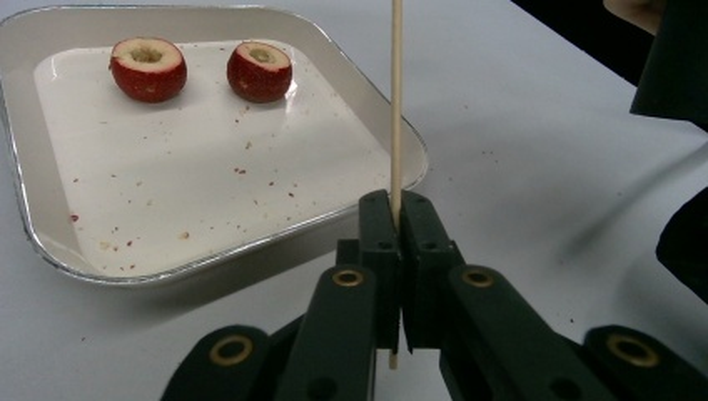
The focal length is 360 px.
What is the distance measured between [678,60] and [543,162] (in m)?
0.121

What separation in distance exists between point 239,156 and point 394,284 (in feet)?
0.354

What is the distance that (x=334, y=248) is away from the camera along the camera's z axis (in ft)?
0.478

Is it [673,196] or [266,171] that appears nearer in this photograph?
[266,171]

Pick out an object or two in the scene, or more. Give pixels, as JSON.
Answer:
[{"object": "thin wooden skewer", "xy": [398, 101]}]

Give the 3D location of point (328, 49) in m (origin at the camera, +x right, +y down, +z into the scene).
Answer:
(-0.015, -0.089, 0.212)

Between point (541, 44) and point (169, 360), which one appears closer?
point (169, 360)

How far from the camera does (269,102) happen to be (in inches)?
7.33

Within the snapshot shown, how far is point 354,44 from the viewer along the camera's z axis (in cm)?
25.9

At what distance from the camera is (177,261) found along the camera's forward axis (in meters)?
0.122

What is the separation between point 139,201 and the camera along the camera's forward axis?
132 millimetres

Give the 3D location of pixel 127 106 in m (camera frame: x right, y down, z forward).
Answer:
(-0.100, -0.042, 0.159)

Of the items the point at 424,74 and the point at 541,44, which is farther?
the point at 541,44

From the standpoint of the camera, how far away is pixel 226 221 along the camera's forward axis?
137 millimetres

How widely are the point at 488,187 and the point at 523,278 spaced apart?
55 mm

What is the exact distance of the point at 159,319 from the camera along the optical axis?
11.2 centimetres

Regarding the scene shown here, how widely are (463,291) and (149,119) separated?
5.99 inches

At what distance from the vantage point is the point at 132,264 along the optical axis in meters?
0.118
